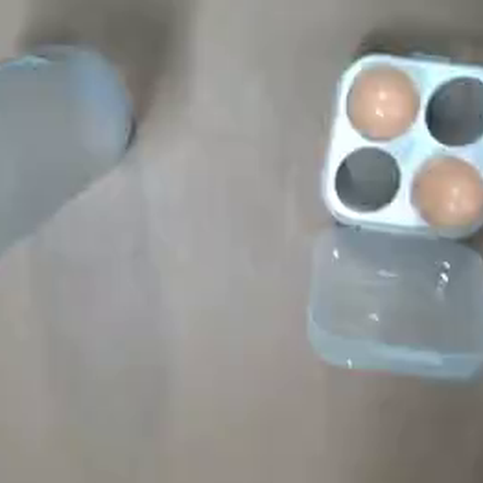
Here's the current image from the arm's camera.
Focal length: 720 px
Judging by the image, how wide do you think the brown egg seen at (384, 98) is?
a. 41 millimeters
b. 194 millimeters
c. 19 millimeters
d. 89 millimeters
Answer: a
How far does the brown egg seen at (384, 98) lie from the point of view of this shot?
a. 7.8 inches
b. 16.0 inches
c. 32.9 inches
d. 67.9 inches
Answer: b
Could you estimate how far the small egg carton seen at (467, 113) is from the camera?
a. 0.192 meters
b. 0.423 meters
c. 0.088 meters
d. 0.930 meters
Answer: b
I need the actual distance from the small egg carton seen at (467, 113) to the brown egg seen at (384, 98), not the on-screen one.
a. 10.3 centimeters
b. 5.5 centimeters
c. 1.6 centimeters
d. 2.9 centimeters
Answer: b
